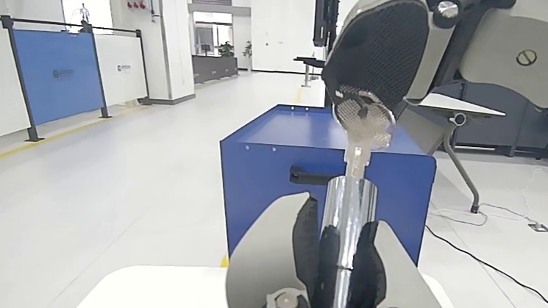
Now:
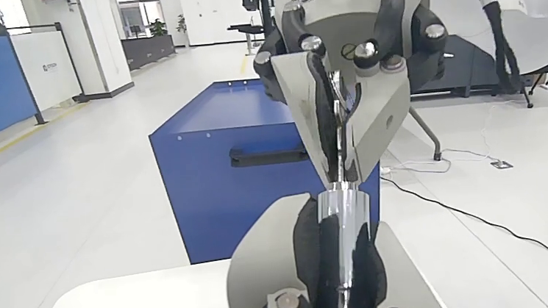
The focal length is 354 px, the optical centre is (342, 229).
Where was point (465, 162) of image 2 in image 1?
[502, 219]
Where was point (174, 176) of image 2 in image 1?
[234, 182]
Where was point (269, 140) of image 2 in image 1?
[325, 162]
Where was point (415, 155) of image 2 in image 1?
[453, 204]
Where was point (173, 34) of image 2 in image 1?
[239, 57]
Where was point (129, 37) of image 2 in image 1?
[198, 54]
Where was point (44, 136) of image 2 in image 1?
[105, 129]
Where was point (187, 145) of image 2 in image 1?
[253, 156]
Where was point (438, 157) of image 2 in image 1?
[475, 210]
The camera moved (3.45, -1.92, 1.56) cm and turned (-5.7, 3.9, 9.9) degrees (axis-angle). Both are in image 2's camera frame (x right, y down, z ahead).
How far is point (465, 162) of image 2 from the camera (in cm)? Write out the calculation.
Match in image 1: (502, 219)
Lens distortion: small
With the camera's turn undone = (502, 219) rotated by (5.7, -3.9, -9.9) degrees = (469, 159)
Disparity in x = 469 - 465 = 4 px, too small to triangulate
Estimated depth ~ 259.8 cm
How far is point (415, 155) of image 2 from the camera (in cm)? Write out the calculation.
Match in image 1: (453, 204)
Lens distortion: small
With the camera's turn undone = (453, 204) rotated by (5.7, -3.9, -9.9) degrees = (420, 152)
Disparity in x = 420 - 415 = 5 px, too small to triangulate
Estimated depth ~ 275.2 cm
